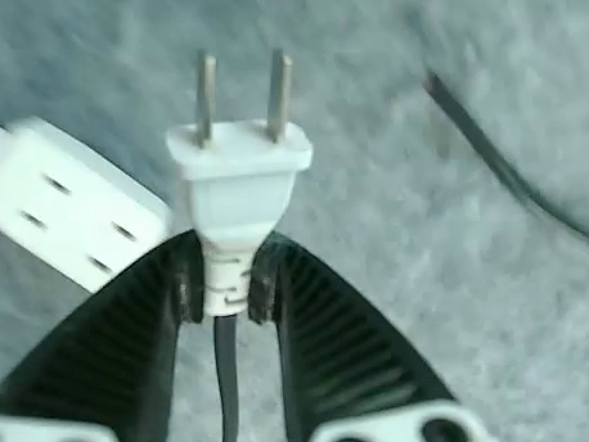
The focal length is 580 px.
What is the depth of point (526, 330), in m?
0.202
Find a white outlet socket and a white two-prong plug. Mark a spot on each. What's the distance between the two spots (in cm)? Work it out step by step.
White outlet socket: at (58, 203), depth ≈ 15.8 cm
White two-prong plug: at (234, 170), depth ≈ 10.9 cm
Gap across the image ≈ 5.2 cm
Depth gap = 15.8 - 10.9 = 4.9 cm
Straight-line distance = √(gap across the image² + depth gap²) = √(5.2² + 4.9²) = 7.1 cm
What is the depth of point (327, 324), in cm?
9.9
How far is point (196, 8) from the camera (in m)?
0.169
